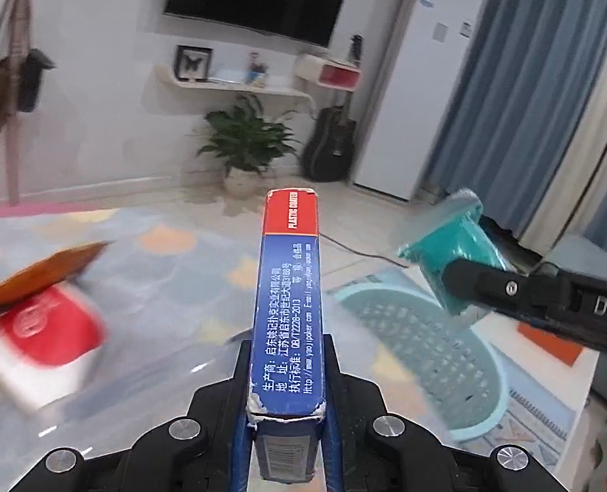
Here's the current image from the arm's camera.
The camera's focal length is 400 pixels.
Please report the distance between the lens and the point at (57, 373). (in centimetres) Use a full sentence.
The point at (57, 373) sits 19.2 centimetres from the camera.
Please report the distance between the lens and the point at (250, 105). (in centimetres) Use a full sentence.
The point at (250, 105) sits 208.7 centimetres from the camera.
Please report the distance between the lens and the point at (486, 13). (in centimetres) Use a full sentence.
The point at (486, 13) sits 236.8 centimetres from the camera.
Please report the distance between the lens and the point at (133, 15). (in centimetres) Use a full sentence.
The point at (133, 15) sits 139.6 centimetres from the camera.
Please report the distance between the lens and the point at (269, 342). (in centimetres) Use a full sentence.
The point at (269, 342) sits 9.8 centimetres from the camera.
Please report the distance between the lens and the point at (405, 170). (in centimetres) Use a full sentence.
The point at (405, 170) sits 273.3 centimetres from the camera.
